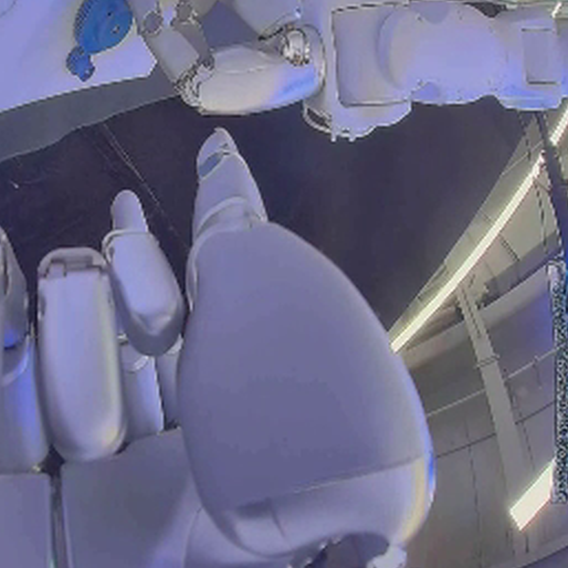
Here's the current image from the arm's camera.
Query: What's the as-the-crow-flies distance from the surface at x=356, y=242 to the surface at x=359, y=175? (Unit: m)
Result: 0.188
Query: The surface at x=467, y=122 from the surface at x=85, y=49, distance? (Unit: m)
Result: 1.051
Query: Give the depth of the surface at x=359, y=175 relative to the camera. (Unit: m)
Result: 0.917
